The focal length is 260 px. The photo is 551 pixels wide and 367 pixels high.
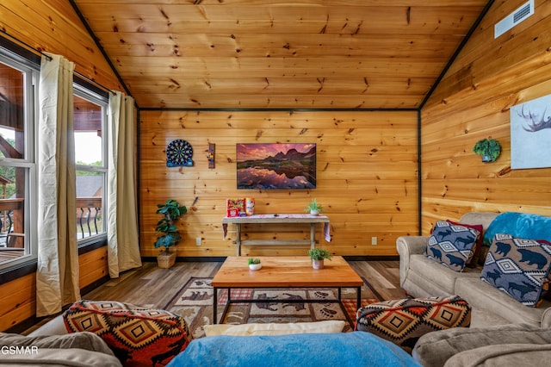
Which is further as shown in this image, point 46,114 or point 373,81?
point 373,81

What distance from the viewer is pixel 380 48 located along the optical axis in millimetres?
3223

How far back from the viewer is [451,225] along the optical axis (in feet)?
8.19

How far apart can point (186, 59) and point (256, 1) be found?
3.80 feet

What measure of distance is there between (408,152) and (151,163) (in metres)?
4.11

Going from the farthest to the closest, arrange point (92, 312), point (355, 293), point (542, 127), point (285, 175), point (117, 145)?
1. point (285, 175)
2. point (117, 145)
3. point (355, 293)
4. point (542, 127)
5. point (92, 312)

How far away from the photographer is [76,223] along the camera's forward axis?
2.66 metres

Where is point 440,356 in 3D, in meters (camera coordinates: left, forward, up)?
(-0.42, 0.66, -0.44)

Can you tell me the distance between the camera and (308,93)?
3.83m

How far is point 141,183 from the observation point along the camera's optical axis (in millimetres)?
4109

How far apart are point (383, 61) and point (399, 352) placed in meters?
3.60

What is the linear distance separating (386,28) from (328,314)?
3170 millimetres

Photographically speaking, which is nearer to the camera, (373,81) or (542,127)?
(542,127)

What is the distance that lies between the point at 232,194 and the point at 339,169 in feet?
5.75

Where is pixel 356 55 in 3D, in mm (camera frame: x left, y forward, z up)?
(-1042, 3303, 1637)

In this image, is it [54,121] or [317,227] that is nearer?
[54,121]

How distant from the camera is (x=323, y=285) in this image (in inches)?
79.9

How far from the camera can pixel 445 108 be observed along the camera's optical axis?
11.6ft

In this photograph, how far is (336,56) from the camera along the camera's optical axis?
3.30m

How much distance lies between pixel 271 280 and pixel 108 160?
2.85 m

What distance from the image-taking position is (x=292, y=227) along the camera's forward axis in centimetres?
409

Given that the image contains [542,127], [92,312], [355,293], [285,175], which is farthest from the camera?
[285,175]

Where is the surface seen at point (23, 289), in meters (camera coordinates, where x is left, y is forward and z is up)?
(2.15, 2.20, -0.90)
